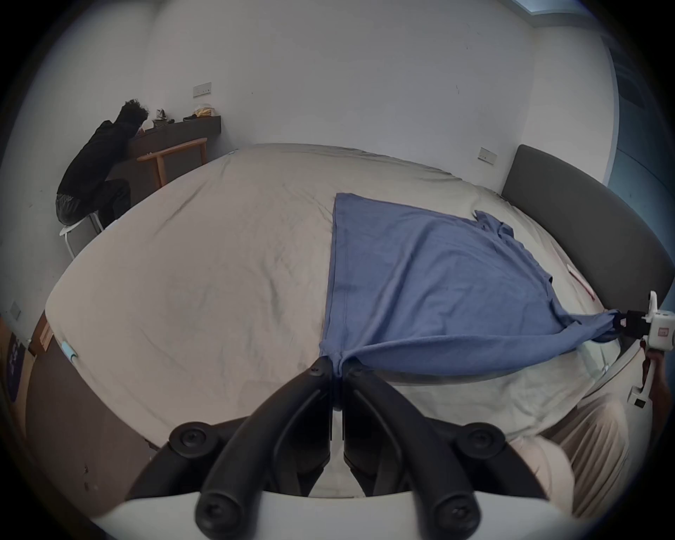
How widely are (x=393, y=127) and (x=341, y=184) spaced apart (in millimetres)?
897

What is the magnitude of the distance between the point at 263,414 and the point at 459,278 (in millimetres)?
359

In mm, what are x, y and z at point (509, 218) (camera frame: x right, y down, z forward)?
(869, -267, 745)

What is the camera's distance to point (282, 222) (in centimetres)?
38.2

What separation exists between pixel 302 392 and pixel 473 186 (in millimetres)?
1513

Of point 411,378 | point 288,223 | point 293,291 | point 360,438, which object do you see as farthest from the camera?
point 288,223

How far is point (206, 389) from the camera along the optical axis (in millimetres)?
151

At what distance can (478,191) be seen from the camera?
1.015m

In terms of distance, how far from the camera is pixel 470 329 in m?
0.234

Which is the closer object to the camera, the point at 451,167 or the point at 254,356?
the point at 254,356

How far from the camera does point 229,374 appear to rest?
16.8 cm

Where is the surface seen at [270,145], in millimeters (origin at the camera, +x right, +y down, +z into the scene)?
(-432, -800, 1072)

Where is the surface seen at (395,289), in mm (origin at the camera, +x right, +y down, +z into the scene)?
(81, 26, 273)

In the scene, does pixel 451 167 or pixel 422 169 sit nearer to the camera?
pixel 422 169

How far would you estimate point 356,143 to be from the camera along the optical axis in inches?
45.79

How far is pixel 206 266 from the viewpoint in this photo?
26.9cm

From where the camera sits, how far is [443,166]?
1.202m

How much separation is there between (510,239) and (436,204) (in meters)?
0.281

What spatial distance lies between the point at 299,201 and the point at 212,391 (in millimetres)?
427

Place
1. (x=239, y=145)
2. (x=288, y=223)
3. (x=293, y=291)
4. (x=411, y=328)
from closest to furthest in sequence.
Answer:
(x=411, y=328)
(x=293, y=291)
(x=288, y=223)
(x=239, y=145)

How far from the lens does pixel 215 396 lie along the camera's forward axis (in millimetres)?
148

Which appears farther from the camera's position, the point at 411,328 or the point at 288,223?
the point at 288,223

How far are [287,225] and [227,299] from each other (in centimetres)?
19.2
